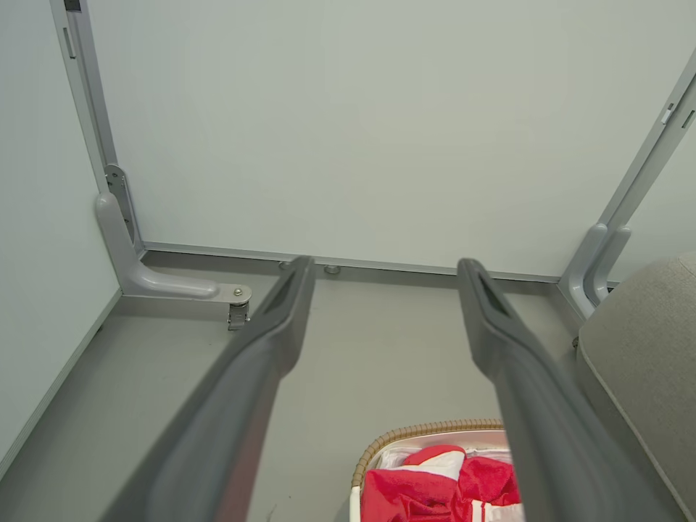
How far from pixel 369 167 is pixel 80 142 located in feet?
1.421

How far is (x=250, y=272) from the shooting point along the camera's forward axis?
825 mm

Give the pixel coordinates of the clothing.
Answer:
(418, 494)

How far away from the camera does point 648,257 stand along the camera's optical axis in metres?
0.806

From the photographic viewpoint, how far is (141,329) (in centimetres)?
67.8

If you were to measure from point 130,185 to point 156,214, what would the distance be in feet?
0.219

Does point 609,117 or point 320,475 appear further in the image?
point 609,117

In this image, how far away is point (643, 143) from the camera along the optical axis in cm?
63.5

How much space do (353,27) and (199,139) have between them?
314 mm

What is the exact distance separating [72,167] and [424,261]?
0.635 meters

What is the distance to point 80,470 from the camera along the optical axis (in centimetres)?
48.9

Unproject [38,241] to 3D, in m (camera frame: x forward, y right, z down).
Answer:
(0.432, -0.364, -0.023)

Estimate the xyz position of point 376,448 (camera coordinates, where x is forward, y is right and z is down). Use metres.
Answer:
(0.399, 0.033, 0.210)

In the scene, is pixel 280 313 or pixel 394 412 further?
pixel 394 412

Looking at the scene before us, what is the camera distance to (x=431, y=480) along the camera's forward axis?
1.234 feet

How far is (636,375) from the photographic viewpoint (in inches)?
19.12

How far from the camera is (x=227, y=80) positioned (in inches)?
22.01

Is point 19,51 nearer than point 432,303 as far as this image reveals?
Yes
